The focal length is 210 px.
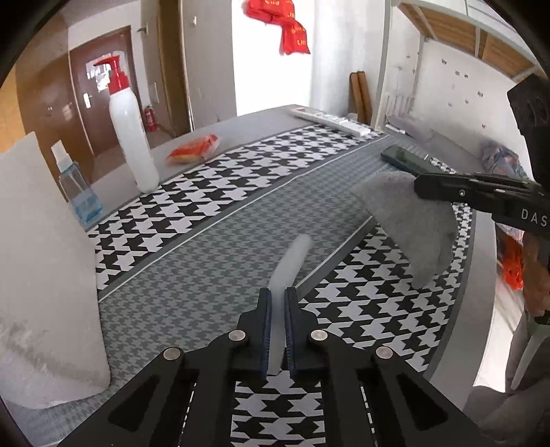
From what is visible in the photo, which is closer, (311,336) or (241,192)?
(311,336)

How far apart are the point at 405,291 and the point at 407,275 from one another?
18mm

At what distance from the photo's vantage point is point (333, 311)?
0.480 feet

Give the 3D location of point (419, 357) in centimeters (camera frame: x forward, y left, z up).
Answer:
(11.4, -10.8, -8.9)

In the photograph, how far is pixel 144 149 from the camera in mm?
220

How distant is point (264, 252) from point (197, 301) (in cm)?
7.0

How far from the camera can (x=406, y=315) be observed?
0.457 ft

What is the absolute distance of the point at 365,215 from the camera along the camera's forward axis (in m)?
0.22

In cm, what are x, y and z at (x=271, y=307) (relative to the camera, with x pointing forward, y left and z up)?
(10.4, 0.3, -3.5)

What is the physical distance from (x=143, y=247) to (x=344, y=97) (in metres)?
2.31

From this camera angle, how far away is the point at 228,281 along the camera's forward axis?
165mm

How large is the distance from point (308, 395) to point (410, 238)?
0.424 feet

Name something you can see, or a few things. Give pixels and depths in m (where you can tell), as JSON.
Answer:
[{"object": "orange packet", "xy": [194, 150], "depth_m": 0.286}, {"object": "houndstooth tablecloth", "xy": [206, 206], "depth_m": 0.225}, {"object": "blue spray bottle", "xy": [77, 193]}, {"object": "pale pillow-like block", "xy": [41, 275]}, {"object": "white pump bottle", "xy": [131, 138], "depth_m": 0.193}, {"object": "grey fuzzy cloth", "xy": [409, 220], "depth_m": 0.131}]

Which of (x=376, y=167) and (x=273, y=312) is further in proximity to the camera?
(x=376, y=167)

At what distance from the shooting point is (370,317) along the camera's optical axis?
0.462 feet

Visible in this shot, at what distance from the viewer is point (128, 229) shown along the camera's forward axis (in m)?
0.20

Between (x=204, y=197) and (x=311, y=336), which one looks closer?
(x=311, y=336)

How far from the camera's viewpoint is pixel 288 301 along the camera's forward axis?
104mm
